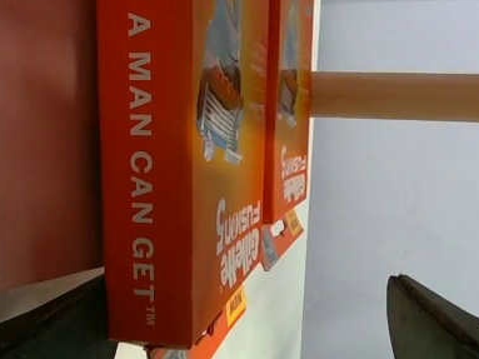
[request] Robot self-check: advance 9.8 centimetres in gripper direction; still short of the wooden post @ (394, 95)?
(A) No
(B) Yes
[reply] (B) Yes
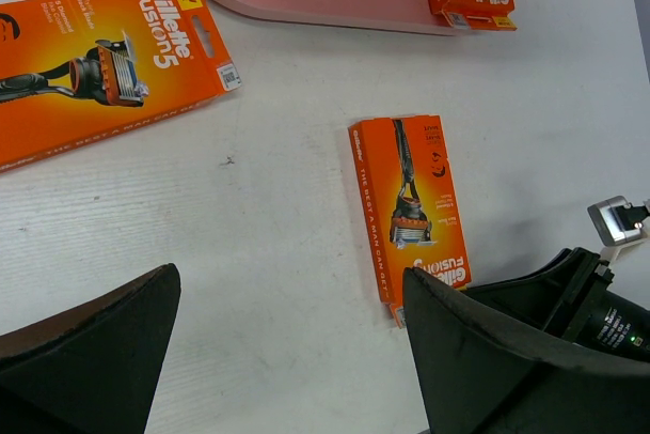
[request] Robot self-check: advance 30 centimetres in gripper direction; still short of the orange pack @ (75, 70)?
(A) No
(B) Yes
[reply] (A) No
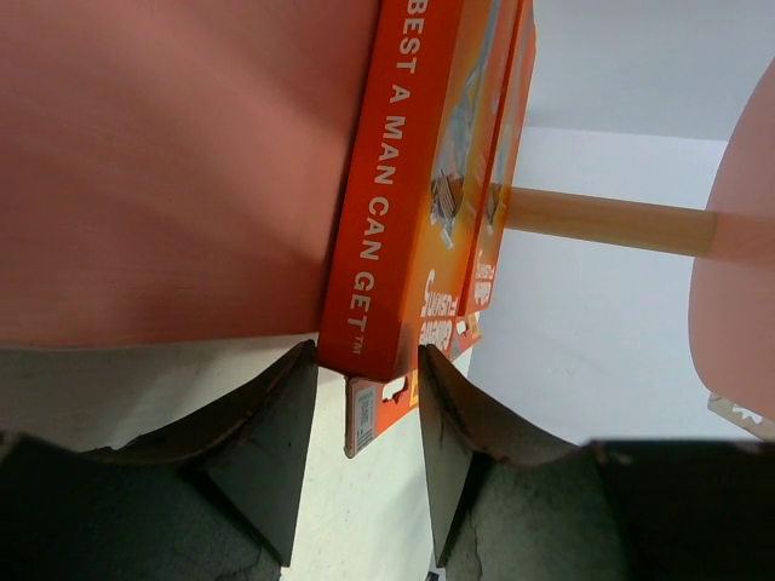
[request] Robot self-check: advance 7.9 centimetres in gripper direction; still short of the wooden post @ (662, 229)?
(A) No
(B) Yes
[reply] (B) Yes
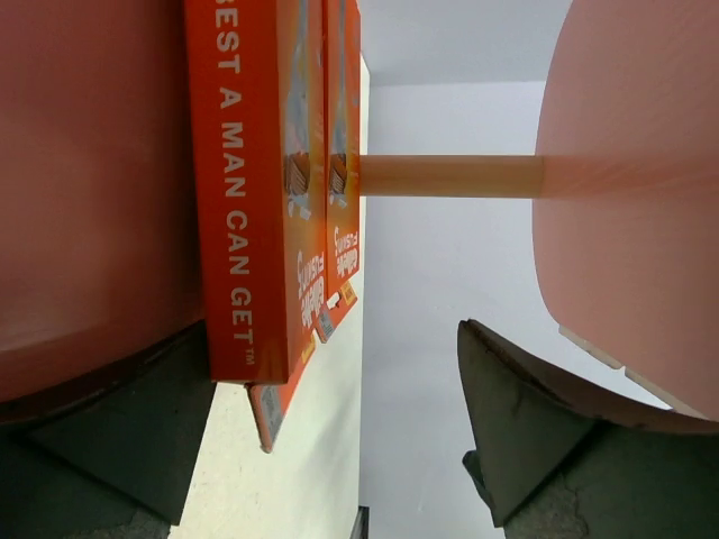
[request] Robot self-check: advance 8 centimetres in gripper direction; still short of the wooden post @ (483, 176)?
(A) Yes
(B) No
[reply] (A) Yes
